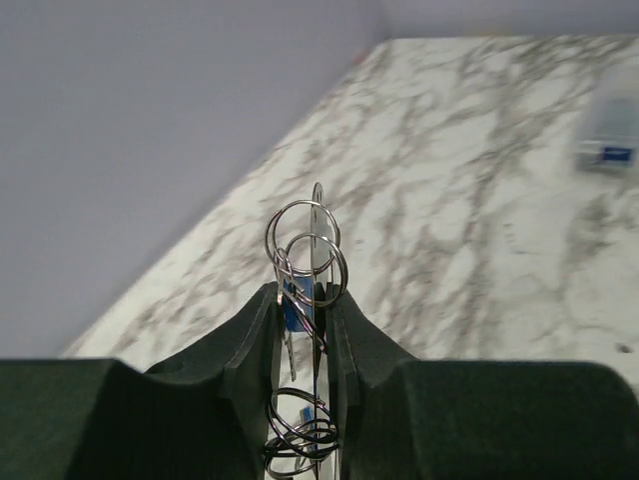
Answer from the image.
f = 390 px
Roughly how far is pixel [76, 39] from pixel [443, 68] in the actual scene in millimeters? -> My estimate is 538 mm.
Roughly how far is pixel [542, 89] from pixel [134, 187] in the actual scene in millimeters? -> My estimate is 592 mm.
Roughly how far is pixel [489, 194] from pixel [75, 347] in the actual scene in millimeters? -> My estimate is 608 mm.
